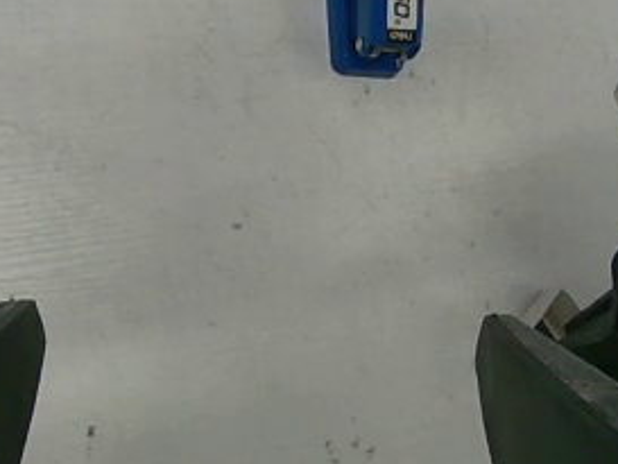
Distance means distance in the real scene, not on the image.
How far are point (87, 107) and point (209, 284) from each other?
3.30 inches

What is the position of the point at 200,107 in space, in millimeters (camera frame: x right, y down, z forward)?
(-44, -50, 360)

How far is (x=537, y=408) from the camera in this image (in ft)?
0.37

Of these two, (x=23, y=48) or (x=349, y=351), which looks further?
(x=349, y=351)

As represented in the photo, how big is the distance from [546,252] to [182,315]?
0.568 feet

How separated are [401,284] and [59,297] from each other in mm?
143

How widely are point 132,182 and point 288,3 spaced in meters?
0.10

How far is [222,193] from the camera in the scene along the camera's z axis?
359 mm

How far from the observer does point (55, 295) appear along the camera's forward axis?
0.33 m

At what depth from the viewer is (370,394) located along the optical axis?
0.37m

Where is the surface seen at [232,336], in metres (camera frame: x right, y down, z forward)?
(-0.031, 0.041, 0.353)

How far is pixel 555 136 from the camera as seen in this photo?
422 mm

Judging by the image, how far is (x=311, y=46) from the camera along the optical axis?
1.252 ft

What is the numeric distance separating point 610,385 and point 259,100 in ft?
0.92

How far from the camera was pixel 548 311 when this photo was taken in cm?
40.8

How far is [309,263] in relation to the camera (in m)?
0.37

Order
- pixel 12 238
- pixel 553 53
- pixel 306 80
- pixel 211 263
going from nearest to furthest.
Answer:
pixel 12 238, pixel 211 263, pixel 306 80, pixel 553 53

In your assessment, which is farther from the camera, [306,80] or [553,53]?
[553,53]

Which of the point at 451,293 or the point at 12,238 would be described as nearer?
the point at 12,238

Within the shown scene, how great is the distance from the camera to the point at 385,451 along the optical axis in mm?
371

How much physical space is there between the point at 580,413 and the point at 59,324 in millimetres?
263

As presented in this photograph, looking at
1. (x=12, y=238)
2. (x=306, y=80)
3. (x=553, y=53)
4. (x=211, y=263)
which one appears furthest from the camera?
(x=553, y=53)

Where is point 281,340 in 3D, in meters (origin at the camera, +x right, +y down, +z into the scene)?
(-0.011, 0.044, 0.361)
